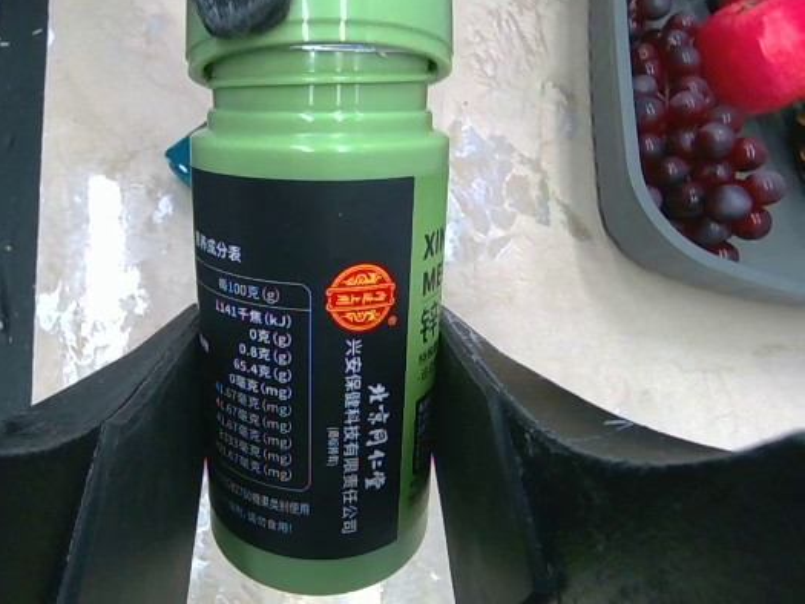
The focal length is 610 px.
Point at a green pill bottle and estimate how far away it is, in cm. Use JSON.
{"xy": [319, 155], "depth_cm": 9.5}
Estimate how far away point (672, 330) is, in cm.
37.0
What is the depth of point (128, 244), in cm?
35.0
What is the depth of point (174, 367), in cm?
10.2
